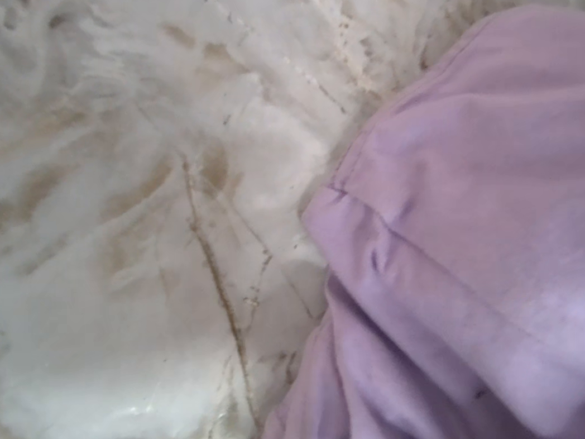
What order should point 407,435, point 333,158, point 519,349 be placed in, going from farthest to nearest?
point 333,158
point 407,435
point 519,349

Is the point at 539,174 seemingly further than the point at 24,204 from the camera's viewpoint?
No

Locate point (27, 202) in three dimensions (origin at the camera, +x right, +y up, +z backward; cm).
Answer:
(-7.8, 0.4, -11.5)

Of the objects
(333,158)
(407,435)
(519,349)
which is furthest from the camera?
(333,158)

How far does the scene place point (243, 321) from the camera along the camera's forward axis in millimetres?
128

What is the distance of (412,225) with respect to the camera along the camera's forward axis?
0.111 m

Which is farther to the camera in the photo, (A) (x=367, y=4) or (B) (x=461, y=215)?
(A) (x=367, y=4)

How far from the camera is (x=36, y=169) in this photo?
0.116m

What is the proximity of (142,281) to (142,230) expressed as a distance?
1.5 centimetres

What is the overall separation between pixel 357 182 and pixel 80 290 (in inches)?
3.67

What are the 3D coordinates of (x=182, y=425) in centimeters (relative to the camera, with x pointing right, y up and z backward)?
(-3.7, -6.5, -12.3)

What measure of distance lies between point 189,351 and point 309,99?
90 mm

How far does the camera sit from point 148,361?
121mm

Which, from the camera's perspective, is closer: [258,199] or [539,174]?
[539,174]

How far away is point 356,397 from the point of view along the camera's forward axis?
0.112 m

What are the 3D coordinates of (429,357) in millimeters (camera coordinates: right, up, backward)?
(43, -41, -112)

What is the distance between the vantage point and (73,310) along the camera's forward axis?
11.7cm

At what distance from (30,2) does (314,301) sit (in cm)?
12.0

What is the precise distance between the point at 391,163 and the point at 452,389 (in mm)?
69

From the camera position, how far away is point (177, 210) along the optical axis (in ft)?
0.407

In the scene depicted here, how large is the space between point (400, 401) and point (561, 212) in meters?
0.067

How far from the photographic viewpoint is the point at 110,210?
12.0 cm

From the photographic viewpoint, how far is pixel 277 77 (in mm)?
132
